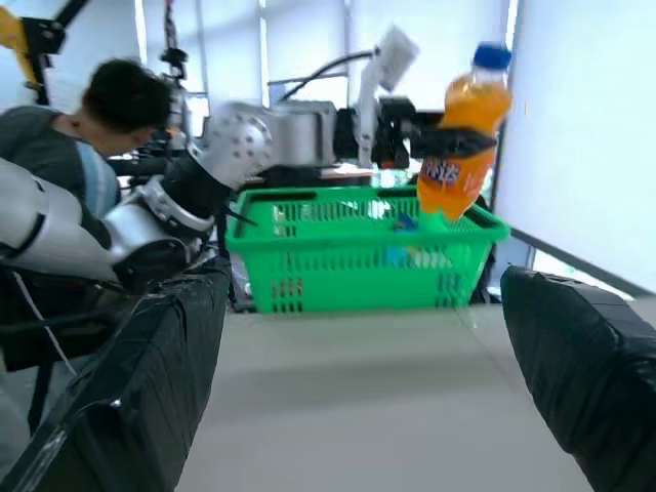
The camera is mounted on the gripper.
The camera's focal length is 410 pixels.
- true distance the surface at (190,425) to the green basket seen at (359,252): 51.4 cm
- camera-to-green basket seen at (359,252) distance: 58.2 cm
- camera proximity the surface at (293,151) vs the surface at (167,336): the surface at (167,336)
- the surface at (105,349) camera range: 6.2 cm
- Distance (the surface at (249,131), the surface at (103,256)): 17.0 cm
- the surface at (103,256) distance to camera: 35.6 cm
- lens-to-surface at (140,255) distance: 37.1 cm
